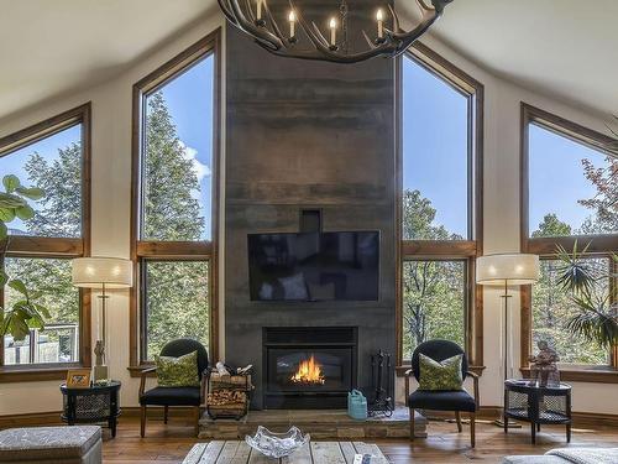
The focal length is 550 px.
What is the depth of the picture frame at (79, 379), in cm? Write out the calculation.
Opposite edges: (66, 378), (90, 378)
True size ≈ 24.2 cm
Size in the image = 90 − 66 = 24 px
Distance = focal length × true size ÷ size in the image = 550 × 24.2 ÷ 24 = 554.6 cm
